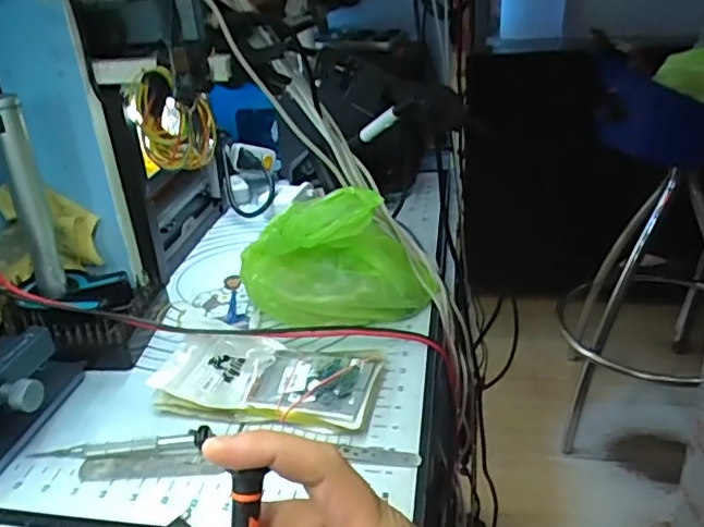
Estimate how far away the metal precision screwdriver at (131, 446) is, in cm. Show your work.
Opposite edges: (28, 457), (210, 429)
Physical size across the view ≈ 12.3 cm
Size in pixels = sqrt((210 - 28)^2 + (457 - 429)^2) = 184 px
Focal length ≈ 620 px
Depth = focal length * physical size / size in pixels = 620 * 12.3 / 184 = 41.4 cm
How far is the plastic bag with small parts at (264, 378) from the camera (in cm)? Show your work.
Opposite edges: (154, 373), (373, 393)
Physical size across the view ≈ 16.1 cm
Size in pixels = sqrt((373 - 154)^2 + (393 - 373)^2) = 220 px
Depth = focal length * physical size / size in pixels = 620 * 16.1 / 220 = 45.4 cm
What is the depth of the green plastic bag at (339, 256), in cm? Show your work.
Opposite edges: (241, 277), (433, 277)
Physical size across the view ≈ 15.9 cm
Size in pixels = 433 - 241 = 192 px
Depth = focal length * physical size / size in pixels = 620 * 15.9 / 192 = 51.3 cm
